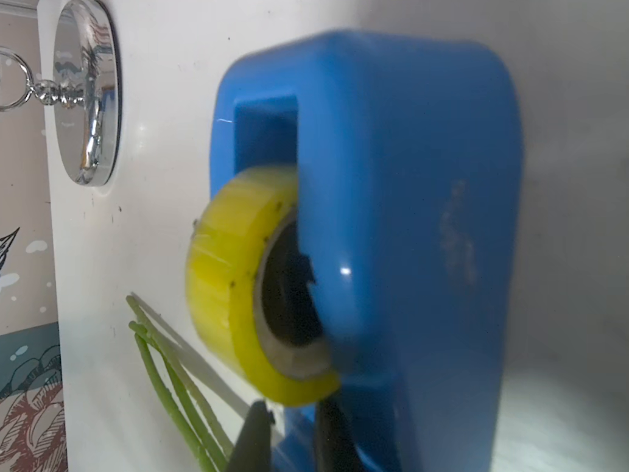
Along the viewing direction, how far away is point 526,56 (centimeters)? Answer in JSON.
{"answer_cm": 9}
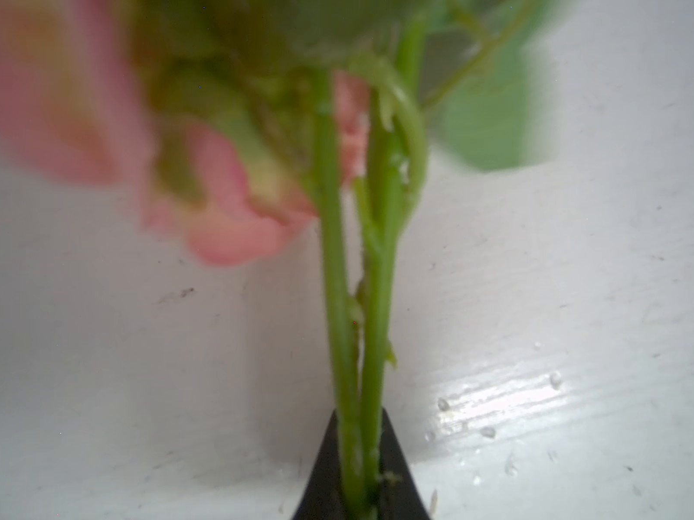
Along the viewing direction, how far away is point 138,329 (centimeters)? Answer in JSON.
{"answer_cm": 10}
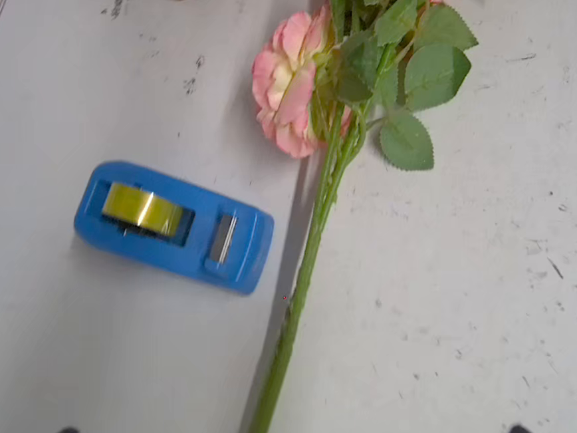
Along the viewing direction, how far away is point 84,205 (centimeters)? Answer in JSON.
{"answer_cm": 28}
